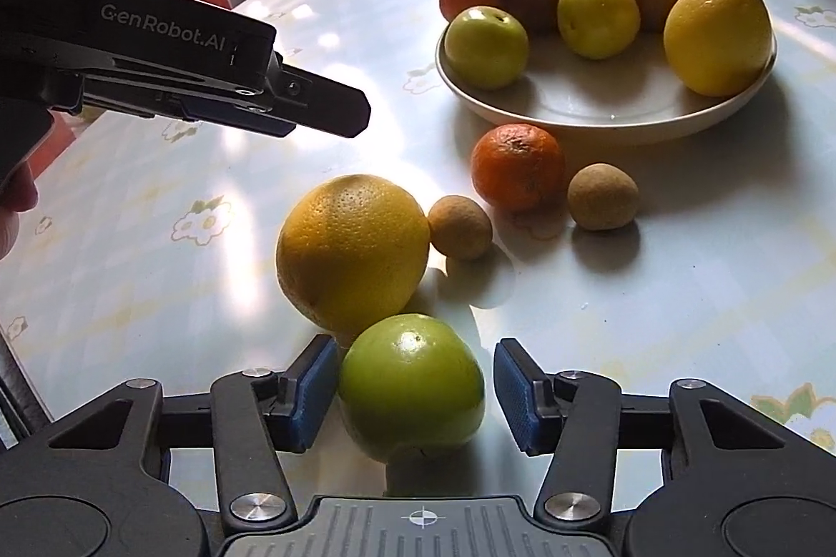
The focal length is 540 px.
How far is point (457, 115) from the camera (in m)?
0.298
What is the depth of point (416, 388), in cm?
11.9
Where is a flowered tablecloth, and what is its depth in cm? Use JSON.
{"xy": [763, 269], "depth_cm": 17.6}
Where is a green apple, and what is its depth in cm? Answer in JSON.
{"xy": [412, 388], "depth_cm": 11.9}
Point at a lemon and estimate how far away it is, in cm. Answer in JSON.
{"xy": [718, 36], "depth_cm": 20.6}
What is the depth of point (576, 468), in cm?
6.7
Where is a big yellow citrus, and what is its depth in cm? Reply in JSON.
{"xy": [352, 253], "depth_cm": 18.1}
